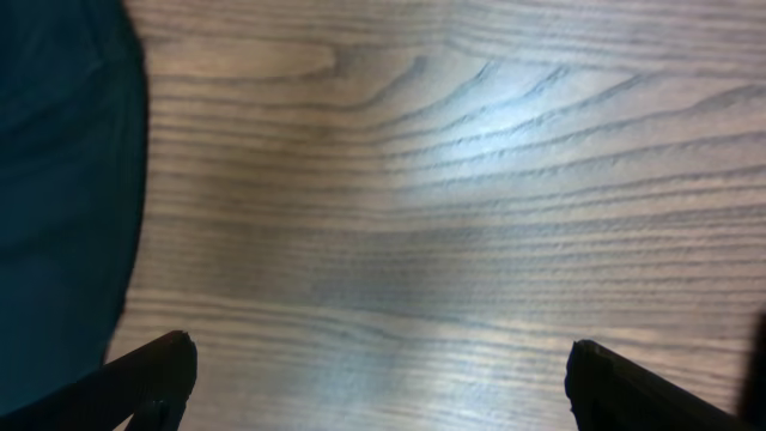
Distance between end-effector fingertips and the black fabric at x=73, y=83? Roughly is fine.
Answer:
18cm
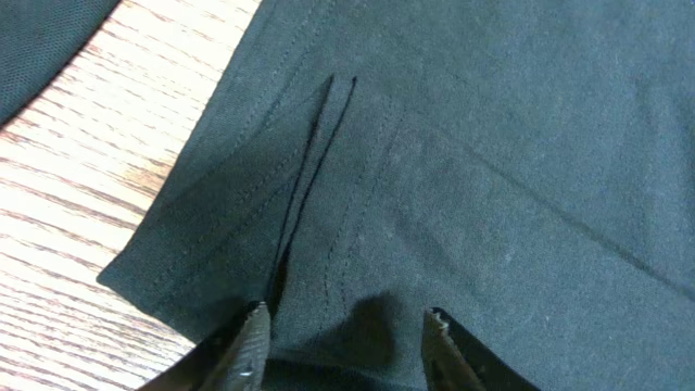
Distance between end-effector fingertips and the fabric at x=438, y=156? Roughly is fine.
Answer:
7cm
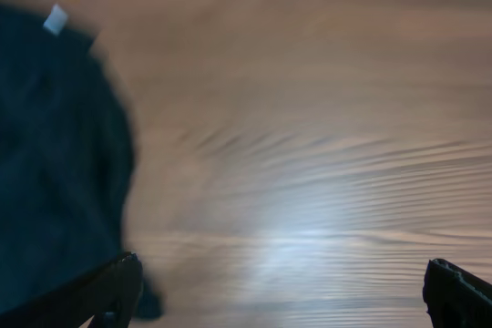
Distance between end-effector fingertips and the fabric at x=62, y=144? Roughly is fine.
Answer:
30cm
